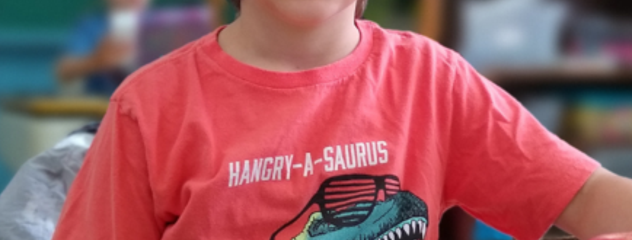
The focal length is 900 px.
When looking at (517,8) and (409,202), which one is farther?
(517,8)

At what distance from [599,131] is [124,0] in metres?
1.64

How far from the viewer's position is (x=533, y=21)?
2.95 metres

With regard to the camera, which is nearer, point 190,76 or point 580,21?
point 190,76

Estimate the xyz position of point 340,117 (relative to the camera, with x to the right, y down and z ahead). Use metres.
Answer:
(0.02, 0.00, 0.78)

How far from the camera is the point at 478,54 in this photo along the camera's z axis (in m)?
2.89

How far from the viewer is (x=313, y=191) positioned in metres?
0.75

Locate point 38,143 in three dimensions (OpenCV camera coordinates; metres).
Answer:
(-0.48, 0.04, 1.63)

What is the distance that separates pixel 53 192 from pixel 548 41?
94.9 inches

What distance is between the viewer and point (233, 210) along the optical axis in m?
0.74

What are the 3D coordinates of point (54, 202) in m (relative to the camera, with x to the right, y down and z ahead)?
(-0.24, 0.08, 0.84)

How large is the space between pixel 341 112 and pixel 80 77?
172 cm

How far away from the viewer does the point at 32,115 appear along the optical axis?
1698 mm

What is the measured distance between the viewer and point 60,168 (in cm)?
86

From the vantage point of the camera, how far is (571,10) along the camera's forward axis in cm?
327

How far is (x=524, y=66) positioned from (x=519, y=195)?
2.19m

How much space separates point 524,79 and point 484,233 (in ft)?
1.92

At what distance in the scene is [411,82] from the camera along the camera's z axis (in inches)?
32.3

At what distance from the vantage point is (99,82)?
7.40 ft

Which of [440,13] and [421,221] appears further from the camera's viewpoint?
[440,13]

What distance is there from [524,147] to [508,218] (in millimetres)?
71
